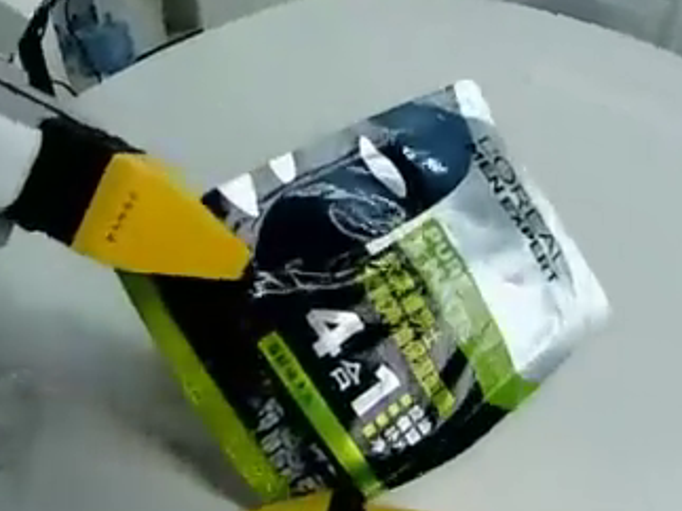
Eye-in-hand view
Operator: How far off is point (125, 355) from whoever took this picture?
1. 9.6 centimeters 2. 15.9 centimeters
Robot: 2
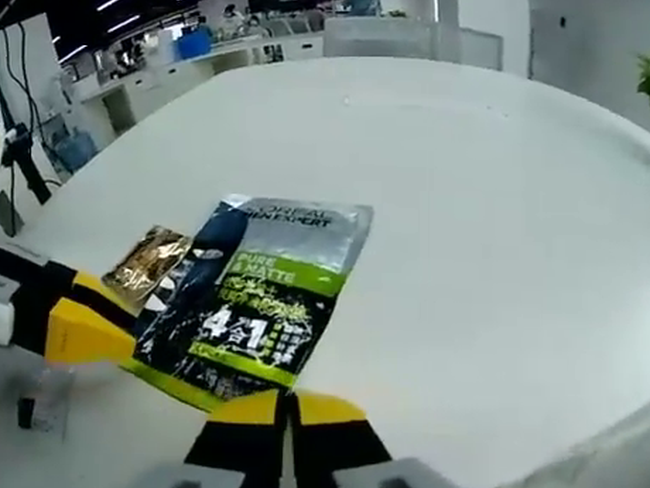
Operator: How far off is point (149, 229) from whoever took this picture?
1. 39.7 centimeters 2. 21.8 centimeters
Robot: 2
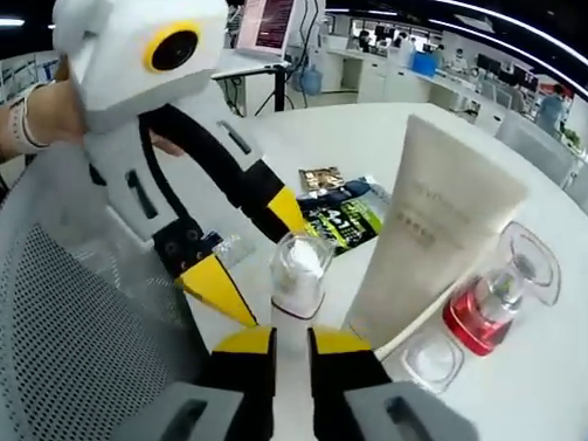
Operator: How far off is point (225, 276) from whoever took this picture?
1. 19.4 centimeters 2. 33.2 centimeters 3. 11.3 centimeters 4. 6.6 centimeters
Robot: 3
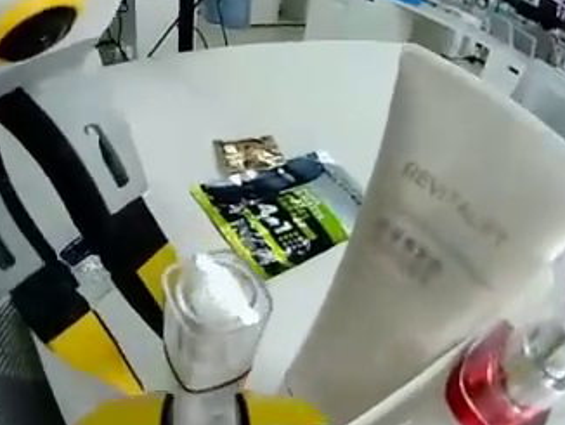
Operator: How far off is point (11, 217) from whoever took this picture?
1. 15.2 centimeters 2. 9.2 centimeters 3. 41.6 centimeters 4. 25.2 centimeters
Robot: 2
